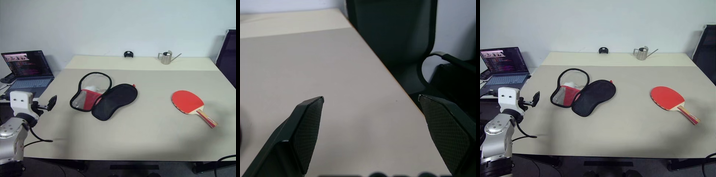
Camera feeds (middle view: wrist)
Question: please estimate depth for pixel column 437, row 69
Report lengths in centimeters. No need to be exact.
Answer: 89 cm

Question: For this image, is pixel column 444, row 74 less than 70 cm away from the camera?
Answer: no

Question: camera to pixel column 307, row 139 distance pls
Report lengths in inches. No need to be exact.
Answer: 3 in

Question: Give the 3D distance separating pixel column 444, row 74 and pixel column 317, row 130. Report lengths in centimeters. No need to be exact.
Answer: 96 cm

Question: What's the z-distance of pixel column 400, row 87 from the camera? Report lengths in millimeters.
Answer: 287 mm

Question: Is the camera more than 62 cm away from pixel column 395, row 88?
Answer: no

